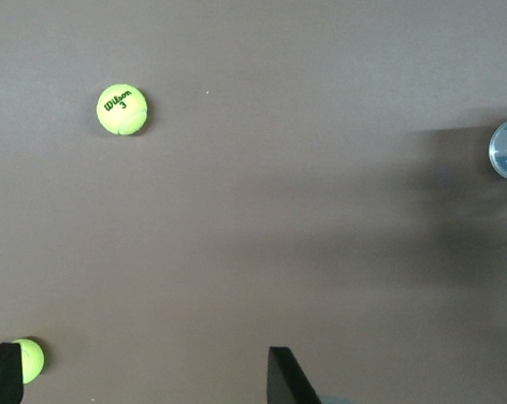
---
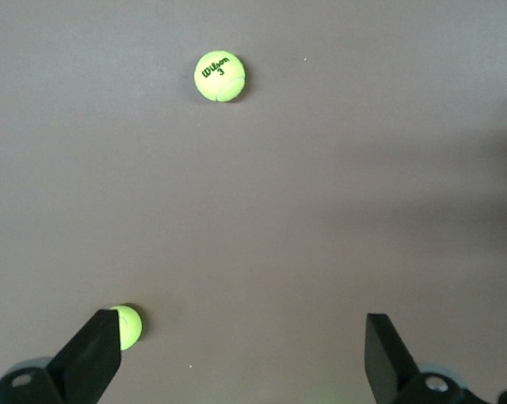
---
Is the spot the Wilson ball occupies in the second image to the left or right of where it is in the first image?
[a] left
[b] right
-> b
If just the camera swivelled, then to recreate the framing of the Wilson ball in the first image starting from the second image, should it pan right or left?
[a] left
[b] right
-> b
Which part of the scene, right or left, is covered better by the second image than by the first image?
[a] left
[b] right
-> a
